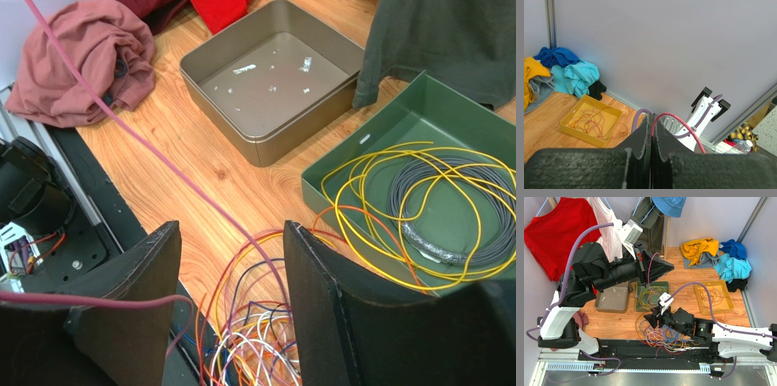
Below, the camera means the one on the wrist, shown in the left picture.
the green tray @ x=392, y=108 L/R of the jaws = right
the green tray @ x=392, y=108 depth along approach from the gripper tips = 227mm
